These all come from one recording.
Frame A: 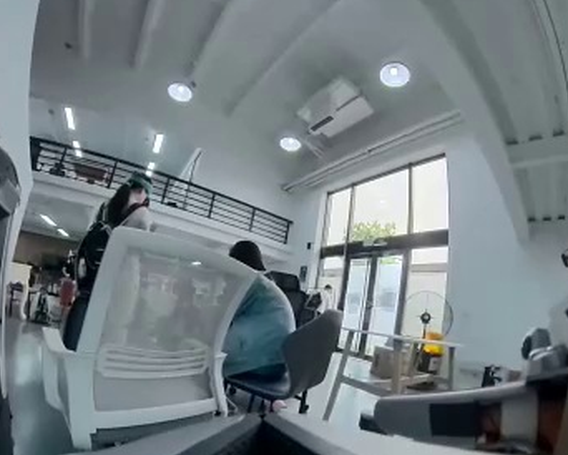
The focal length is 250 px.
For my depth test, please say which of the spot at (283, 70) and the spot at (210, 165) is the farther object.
spot at (210, 165)
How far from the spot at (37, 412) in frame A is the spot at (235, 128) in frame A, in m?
6.52
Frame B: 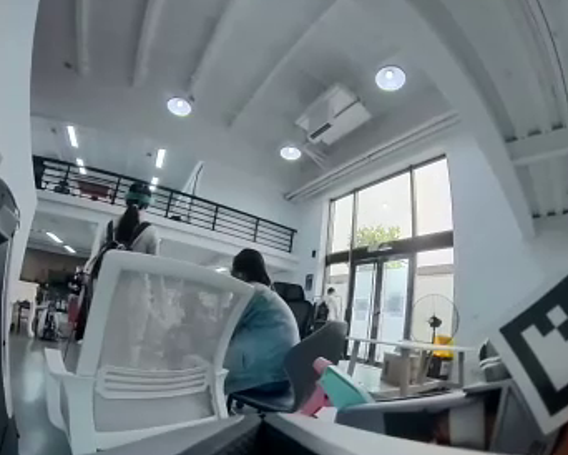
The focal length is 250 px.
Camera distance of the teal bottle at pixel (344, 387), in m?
0.18
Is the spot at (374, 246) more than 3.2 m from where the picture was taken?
yes
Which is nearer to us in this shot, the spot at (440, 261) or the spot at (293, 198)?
spot at (440, 261)
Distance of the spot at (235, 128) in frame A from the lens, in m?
6.25
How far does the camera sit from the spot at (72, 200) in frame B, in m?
4.18
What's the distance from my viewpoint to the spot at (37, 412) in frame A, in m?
0.69
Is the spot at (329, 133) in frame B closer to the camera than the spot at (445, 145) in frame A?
no
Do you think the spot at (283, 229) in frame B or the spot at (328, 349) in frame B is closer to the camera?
spot at (328, 349) in frame B
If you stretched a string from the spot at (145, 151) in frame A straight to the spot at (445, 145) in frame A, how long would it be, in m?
6.33
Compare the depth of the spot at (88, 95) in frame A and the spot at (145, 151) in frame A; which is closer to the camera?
spot at (88, 95) in frame A
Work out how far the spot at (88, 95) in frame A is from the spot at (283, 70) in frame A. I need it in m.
4.05
